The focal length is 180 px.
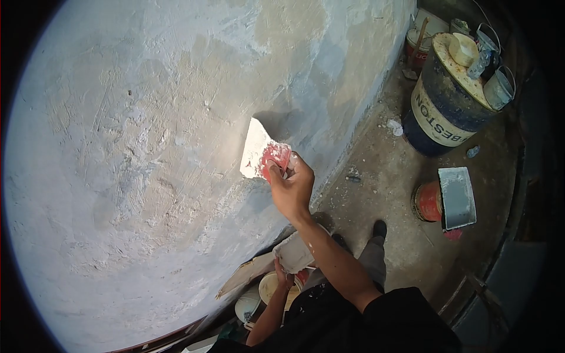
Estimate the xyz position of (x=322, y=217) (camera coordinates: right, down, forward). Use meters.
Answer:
(0.340, 0.333, 1.419)

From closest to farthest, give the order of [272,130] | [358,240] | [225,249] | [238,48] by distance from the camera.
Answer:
[238,48]
[272,130]
[225,249]
[358,240]

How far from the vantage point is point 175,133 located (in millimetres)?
227

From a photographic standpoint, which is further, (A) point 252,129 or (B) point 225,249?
(B) point 225,249

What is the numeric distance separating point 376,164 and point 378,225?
1.600ft

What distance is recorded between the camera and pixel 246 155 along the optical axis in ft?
1.185

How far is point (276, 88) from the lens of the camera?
34.9 cm

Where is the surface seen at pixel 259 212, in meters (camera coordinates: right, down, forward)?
(-0.077, 0.130, 0.644)

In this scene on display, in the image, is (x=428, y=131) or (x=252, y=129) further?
(x=428, y=131)

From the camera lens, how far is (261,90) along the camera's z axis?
1.051 feet

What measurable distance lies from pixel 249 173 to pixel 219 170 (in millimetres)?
64

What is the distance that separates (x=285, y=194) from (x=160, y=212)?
0.767 ft

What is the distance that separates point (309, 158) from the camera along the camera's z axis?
0.729m

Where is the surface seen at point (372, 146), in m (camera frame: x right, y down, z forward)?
(0.774, -0.261, 1.361)

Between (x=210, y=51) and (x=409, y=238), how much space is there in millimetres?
1630

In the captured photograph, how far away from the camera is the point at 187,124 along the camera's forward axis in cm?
23.8

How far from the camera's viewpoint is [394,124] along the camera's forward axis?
4.302ft

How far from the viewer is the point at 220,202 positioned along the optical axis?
0.426m

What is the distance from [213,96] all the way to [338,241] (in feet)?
4.355

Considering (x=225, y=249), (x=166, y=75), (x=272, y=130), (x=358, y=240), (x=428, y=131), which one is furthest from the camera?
(x=358, y=240)

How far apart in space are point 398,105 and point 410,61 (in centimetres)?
63.1

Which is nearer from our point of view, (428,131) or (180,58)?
(180,58)

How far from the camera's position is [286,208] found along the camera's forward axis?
0.936ft
